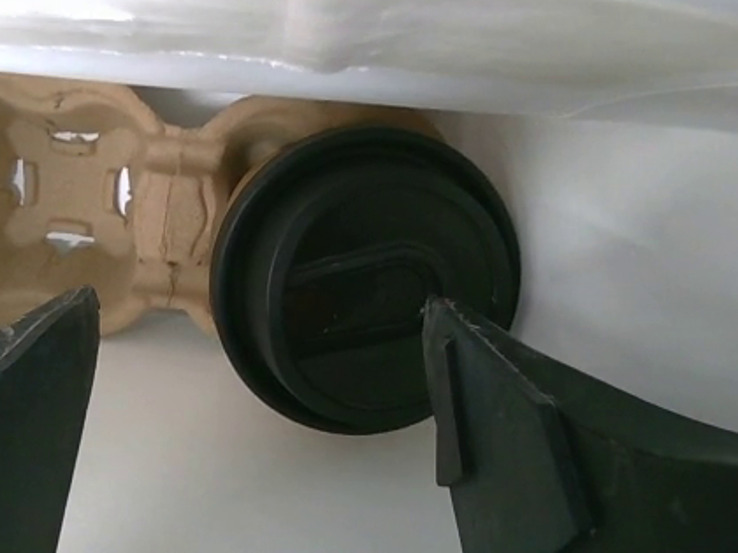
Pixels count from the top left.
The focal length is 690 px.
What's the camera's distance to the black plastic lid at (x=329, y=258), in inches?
7.1 inches

